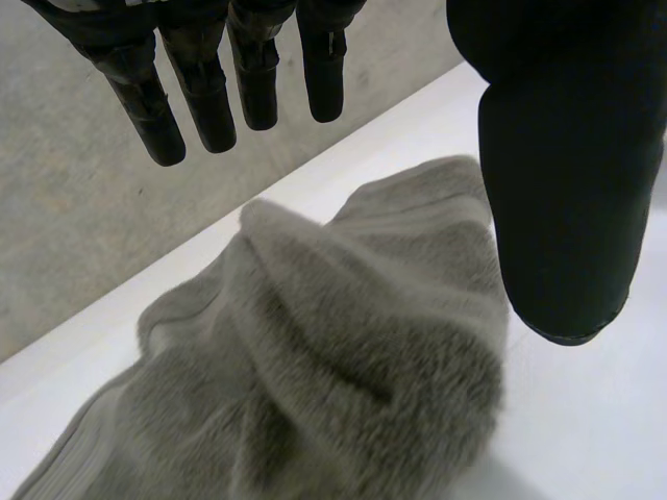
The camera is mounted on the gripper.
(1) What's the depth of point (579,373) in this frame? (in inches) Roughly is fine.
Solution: 10 inches
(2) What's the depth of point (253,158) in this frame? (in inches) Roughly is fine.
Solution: 27 inches
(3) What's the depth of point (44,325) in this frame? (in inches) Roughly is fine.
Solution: 23 inches
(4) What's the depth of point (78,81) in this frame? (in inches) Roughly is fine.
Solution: 21 inches
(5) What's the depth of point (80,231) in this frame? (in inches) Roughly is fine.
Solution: 23 inches
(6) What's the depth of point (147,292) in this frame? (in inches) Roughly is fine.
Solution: 21 inches
